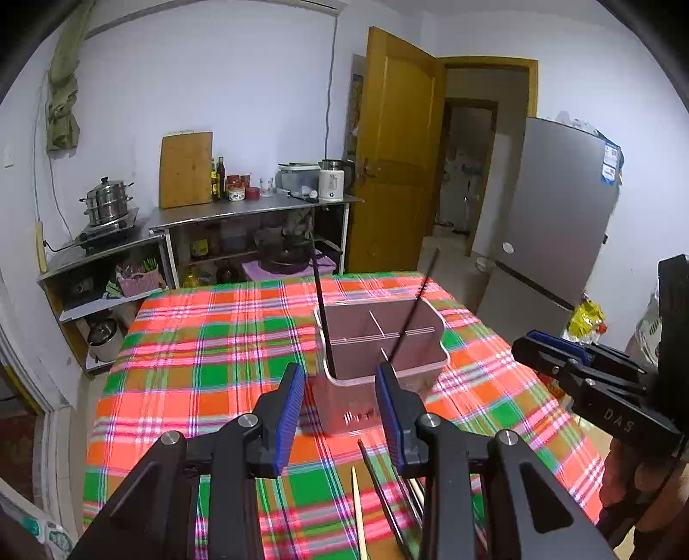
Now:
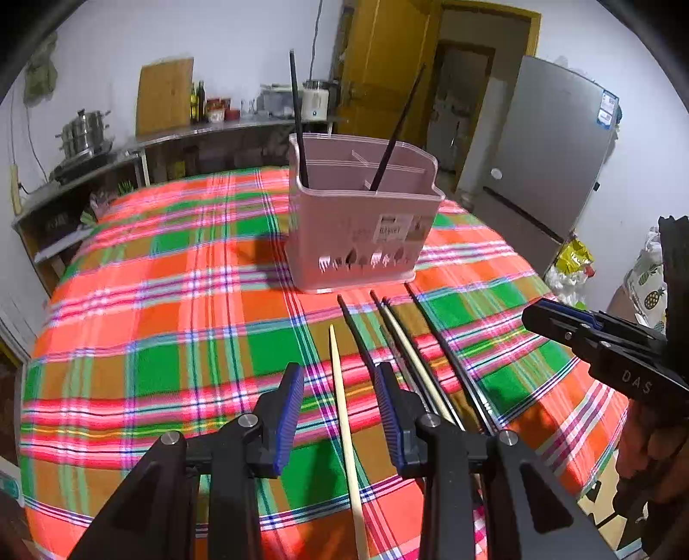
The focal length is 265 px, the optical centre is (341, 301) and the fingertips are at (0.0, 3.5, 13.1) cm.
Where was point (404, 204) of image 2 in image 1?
[413, 377]
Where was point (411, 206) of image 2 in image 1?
[419, 377]
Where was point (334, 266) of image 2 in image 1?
[356, 420]
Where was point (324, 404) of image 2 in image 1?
[347, 524]
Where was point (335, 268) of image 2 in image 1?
[357, 421]
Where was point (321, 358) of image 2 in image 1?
[345, 492]
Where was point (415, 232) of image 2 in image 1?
[424, 387]
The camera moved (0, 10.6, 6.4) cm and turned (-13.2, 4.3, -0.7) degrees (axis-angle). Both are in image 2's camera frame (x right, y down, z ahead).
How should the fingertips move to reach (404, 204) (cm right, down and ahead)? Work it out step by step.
In image 1: (413, 377)
Lens distortion: too large to triangulate
Depth by eye ≈ 22.9 cm
Right of the camera ≈ 5.8 cm
Down from the camera ≈ -8.9 cm
From the fingertips = (right, down, depth) - fingertips = (5.8, -8.9, 22.9) - (0.0, 3.5, 13.1) = (5.8, -12.4, 9.8) cm
Between the fingers? no
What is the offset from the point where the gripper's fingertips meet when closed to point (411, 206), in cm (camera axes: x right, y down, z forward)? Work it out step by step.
In image 1: (419, 377)
Lens distortion: too large to triangulate
Depth by eye ≈ 23.4 cm
Right of the camera ≈ 6.6 cm
Down from the camera ≈ -8.9 cm
From the fingertips = (right, down, depth) - fingertips = (6.6, -8.9, 23.4) - (0.0, 3.5, 13.1) = (6.6, -12.4, 10.3) cm
Between the fingers? no
